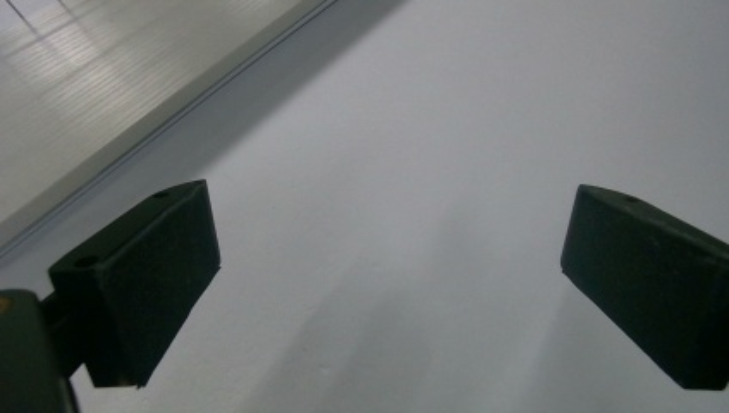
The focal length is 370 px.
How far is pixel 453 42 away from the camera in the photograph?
22.4cm

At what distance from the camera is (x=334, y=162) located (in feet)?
0.59

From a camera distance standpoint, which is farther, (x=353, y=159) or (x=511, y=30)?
(x=511, y=30)

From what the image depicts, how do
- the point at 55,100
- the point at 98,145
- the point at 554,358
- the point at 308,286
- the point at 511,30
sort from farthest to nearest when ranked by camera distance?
the point at 511,30 → the point at 55,100 → the point at 98,145 → the point at 308,286 → the point at 554,358

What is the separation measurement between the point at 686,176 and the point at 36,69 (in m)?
0.34

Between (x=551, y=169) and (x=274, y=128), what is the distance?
137 mm

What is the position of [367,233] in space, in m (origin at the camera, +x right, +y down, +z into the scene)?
(0.001, 0.011, 0.158)

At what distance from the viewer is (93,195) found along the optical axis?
0.583 feet

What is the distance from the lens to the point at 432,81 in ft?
0.68

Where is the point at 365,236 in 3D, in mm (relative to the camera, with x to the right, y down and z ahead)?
(0, 12, 157)

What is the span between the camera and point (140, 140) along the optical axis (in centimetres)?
18.6

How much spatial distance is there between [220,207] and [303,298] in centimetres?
6.1

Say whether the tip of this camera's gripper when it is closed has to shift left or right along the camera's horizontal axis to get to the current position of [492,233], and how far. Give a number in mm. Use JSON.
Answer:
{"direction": "right", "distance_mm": 43}

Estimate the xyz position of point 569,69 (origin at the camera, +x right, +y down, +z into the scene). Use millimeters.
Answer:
(113, -76, 204)

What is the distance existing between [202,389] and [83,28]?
0.24m

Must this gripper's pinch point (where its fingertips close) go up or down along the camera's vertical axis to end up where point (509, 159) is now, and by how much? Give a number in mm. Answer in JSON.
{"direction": "up", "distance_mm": 24}

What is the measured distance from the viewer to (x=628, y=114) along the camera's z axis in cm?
18.5

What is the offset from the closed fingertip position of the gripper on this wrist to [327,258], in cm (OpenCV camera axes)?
(-2.5, 1.9, 4.1)

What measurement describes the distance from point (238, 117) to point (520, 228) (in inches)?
5.96

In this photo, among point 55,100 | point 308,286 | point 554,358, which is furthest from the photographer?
point 55,100

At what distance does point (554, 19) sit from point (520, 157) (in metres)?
0.12

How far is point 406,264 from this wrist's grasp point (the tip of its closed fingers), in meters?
0.04

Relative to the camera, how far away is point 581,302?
0.448 feet

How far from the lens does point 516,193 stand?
6.45 inches

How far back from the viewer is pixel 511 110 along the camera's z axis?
0.19m

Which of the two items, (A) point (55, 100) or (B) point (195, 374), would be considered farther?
(A) point (55, 100)

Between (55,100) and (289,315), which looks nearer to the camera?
(289,315)
